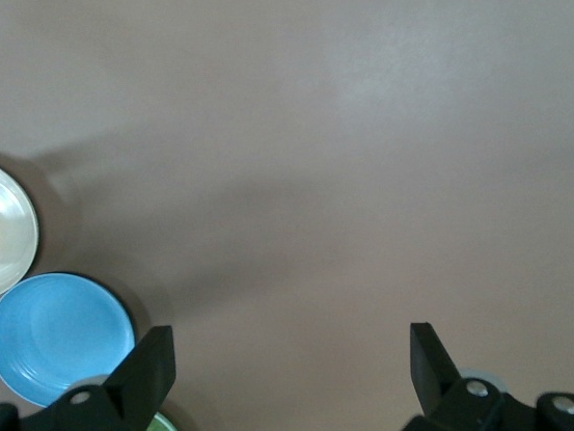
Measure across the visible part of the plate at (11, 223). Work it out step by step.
True span ≈ 15.0 cm
Edges: (11, 178), (11, 286)
Span in pixels = 286 − 178 = 108 px
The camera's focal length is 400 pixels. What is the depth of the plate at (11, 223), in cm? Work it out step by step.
Depth = focal length × true span ÷ span in pixels = 400 × 15.0 ÷ 108 = 55.6 cm
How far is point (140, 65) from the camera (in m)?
0.51
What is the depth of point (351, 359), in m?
0.57
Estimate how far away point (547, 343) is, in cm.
56.9
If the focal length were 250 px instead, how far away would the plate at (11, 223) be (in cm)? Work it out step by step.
Depth = focal length × true span ÷ span in pixels = 250 × 15.0 ÷ 108 = 34.7 cm
